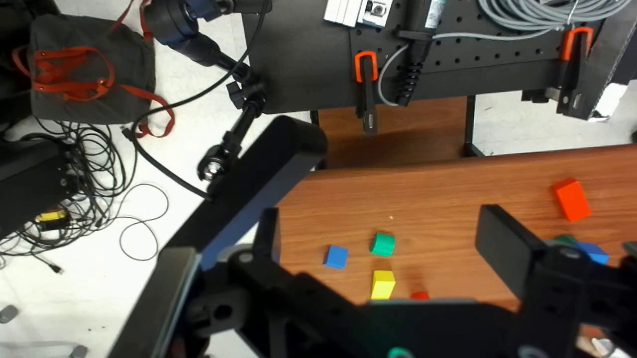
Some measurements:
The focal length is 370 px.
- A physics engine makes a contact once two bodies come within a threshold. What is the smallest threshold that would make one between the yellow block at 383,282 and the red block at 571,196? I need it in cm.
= 26.5
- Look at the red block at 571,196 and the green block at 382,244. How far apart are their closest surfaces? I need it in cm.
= 23.7
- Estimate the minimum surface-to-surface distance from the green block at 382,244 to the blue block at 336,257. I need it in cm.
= 3.8
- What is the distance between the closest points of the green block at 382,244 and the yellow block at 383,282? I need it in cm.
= 3.7
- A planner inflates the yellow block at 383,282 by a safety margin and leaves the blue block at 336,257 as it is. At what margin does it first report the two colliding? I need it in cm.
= 5.0
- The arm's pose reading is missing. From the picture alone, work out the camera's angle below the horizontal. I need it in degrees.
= 67
